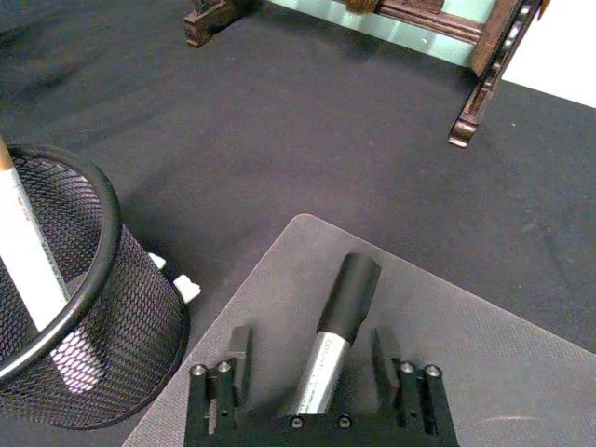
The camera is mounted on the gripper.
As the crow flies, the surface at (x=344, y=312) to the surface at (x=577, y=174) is 19.9 cm.
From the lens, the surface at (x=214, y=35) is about 34.8 cm away.
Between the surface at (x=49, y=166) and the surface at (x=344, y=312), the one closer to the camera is the surface at (x=49, y=166).
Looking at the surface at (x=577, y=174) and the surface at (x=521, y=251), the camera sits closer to the surface at (x=521, y=251).
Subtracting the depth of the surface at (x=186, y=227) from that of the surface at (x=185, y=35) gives 12.1 cm.
